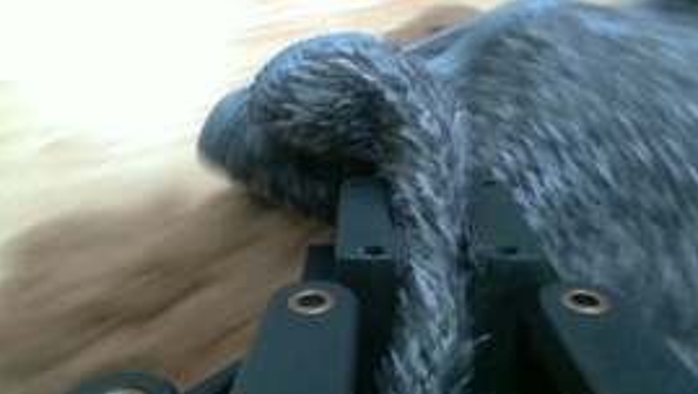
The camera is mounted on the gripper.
[request] The spot at pixel (188, 304) is how far from the camera? Tell me briefly.
[reply] Depth: 21.2 cm.
[request] The spot at pixel (681, 156) is how far from the camera? Tell me briefly.
[reply] Depth: 12.9 cm.
[request] The spot at pixel (84, 187) is how far from the camera? Tell me briefly.
[reply] Depth: 23.5 cm.
